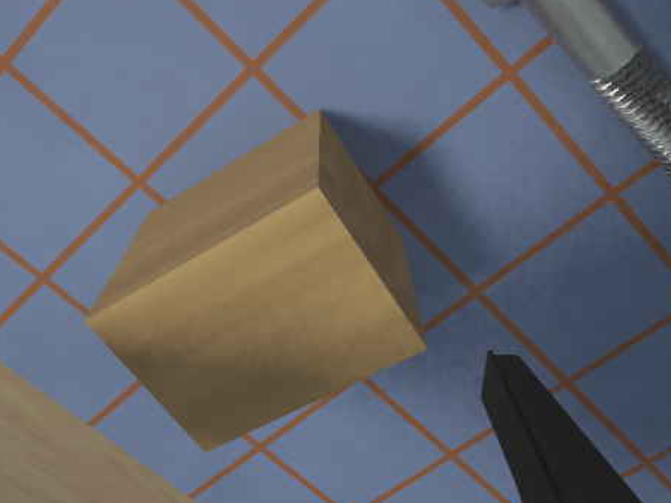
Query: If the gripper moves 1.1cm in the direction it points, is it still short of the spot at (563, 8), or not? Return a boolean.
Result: true
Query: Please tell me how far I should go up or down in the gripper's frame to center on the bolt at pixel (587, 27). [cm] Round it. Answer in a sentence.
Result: Moving 5cm up aligns it.
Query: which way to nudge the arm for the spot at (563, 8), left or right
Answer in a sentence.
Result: Pretty sure it's right.
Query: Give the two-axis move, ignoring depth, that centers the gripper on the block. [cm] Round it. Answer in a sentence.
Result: It needs 1cm to the right and 1cm up.
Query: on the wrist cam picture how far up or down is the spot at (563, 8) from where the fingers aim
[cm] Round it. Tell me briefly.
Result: Approximately 5cm up.
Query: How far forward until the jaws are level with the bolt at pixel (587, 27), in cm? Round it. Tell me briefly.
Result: Still 3cm.
